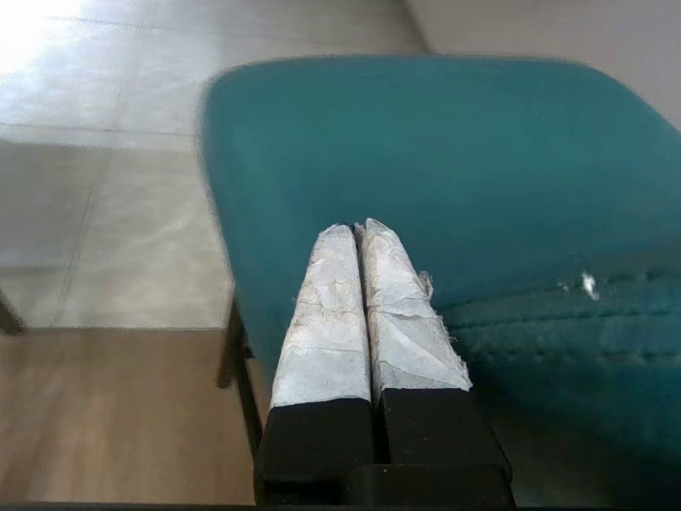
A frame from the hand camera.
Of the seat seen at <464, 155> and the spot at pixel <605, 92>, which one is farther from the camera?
the spot at pixel <605, 92>
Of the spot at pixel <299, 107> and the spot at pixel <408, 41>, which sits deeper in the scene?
the spot at pixel <408, 41>
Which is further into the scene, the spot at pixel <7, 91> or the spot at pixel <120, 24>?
the spot at pixel <120, 24>
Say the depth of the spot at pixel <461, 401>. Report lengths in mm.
~82 mm
